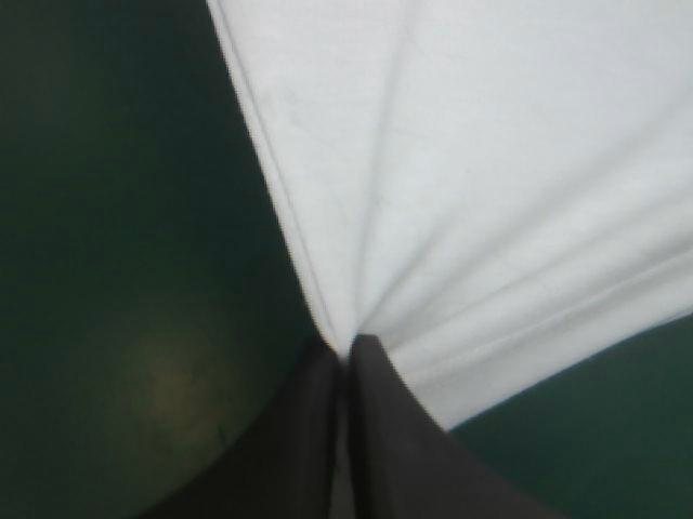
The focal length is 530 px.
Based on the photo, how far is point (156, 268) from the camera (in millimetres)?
219

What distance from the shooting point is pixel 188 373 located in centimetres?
21.6

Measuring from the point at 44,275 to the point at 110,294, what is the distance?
0.029 meters

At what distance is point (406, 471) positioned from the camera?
68 millimetres

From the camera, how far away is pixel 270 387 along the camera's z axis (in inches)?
8.42

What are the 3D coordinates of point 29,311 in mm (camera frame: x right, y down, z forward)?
(-127, 32, 221)

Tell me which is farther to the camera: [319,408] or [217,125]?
[217,125]

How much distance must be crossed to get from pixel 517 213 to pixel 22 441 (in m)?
0.216

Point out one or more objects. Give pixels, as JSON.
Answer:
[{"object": "T-shirt", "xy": [476, 194]}]

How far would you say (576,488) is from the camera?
0.674 ft

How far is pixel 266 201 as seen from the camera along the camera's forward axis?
216mm

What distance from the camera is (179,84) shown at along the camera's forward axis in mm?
220

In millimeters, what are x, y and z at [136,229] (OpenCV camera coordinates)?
(-84, -1, 219)

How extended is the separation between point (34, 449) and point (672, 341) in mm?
255

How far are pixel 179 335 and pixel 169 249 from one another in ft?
0.116

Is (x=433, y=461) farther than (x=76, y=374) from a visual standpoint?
No

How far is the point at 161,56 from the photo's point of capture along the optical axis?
222mm
